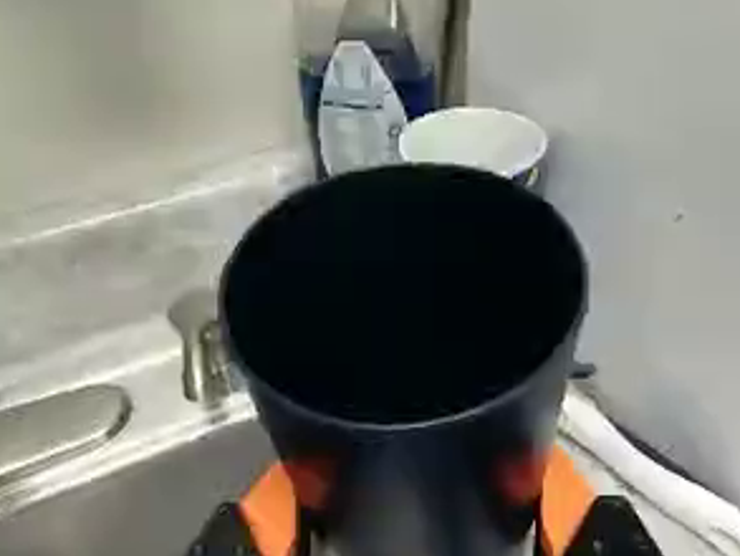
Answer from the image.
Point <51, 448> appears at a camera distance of 38.1 cm.
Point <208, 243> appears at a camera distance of 47.2 cm.
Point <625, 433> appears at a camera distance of 36.5 cm.
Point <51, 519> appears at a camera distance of 37.1 cm.
